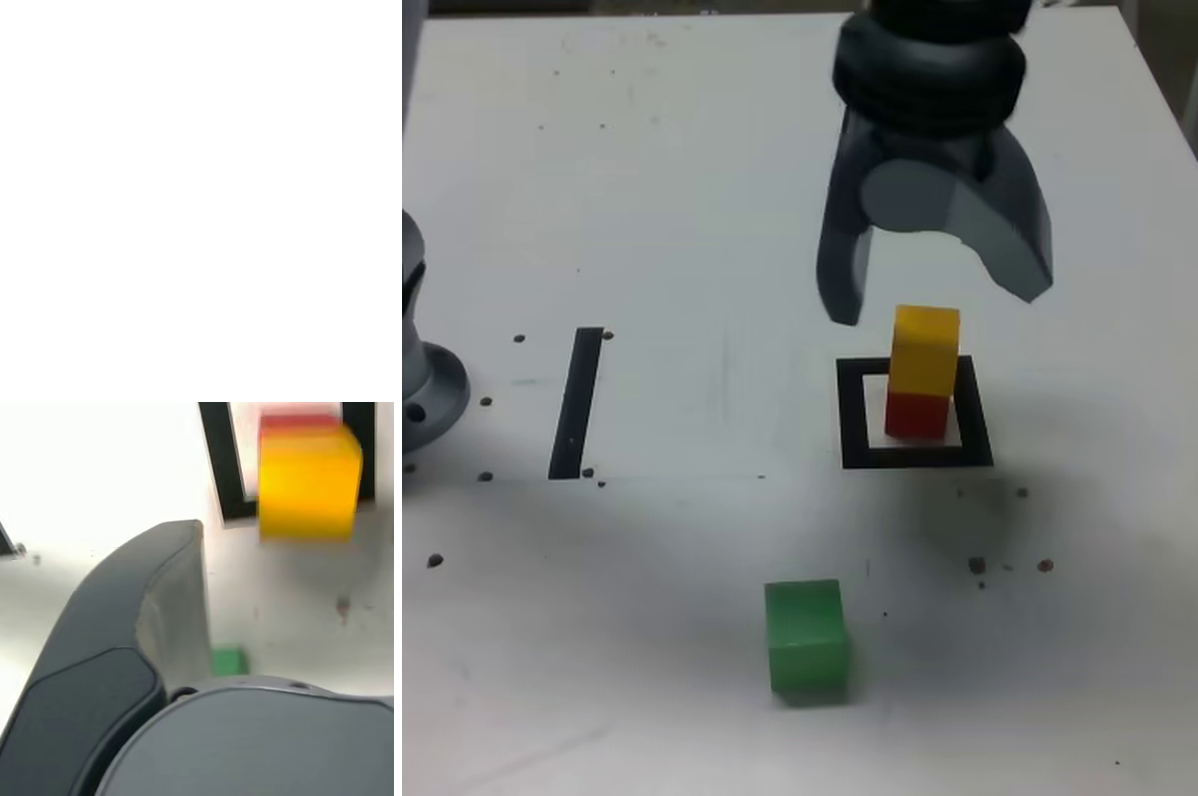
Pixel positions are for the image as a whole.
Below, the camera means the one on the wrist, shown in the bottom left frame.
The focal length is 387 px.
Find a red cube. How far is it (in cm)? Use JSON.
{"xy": [298, 420], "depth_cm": 21.4}
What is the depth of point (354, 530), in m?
0.253
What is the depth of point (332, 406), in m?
0.216
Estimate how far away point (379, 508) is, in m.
0.243
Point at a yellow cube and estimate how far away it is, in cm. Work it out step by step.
Pixel: (308, 481)
Edges: (258, 476), (360, 478)
Apparent size = √((360 - 258)² + (478 - 476)²) = 102 px
Real size ≈ 4.3 cm
Distance from the camera = focal length × real size / apparent size = 387 × 4.3 / 102 = 16.3 cm
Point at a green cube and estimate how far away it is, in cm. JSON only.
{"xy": [227, 661], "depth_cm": 31.8}
